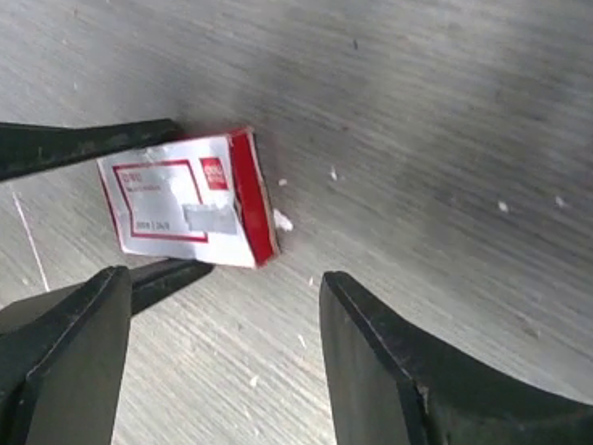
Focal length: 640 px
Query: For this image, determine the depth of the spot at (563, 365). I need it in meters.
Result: 0.142
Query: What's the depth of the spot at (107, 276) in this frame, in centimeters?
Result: 13.3
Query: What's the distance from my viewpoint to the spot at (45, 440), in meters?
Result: 0.081
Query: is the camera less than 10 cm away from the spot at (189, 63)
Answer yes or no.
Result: no
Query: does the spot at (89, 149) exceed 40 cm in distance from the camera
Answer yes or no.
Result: no
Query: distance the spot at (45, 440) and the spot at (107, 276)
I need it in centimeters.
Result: 5.5
